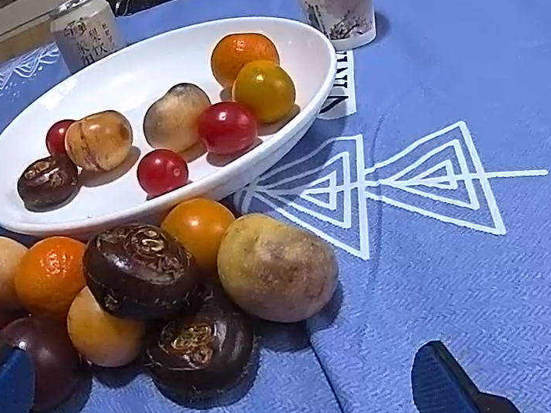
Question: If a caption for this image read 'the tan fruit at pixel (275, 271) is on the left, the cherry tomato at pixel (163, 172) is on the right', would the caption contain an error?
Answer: yes

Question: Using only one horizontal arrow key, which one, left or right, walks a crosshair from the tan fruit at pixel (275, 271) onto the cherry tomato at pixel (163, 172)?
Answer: left

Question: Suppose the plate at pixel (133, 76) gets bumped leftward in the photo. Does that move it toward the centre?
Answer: no

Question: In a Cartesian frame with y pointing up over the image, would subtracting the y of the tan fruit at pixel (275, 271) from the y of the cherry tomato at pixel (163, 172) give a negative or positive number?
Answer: positive

